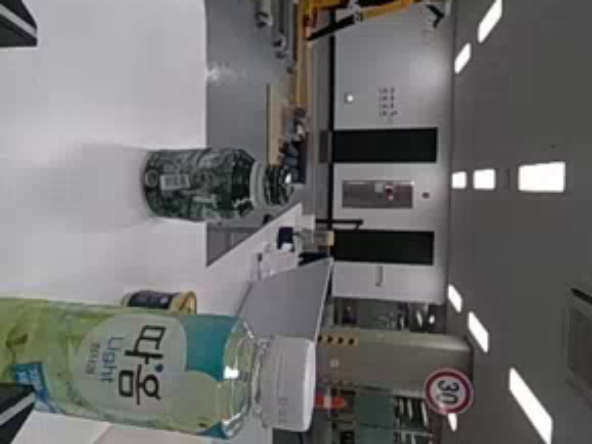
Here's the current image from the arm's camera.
> Depth-wise, which is further back, pixel (31, 95) or the white-capped bottle located at (115, 365)?
pixel (31, 95)
> Which is farther from the spot the photo was taken from, pixel (29, 103) or pixel (95, 1)?
pixel (95, 1)
> Please determine whether pixel (537, 328) is closer to the camera than pixel (87, 318). Answer yes or no.
No.
> Depth estimate for pixel (574, 414), please. (Unit: cm)
393.3
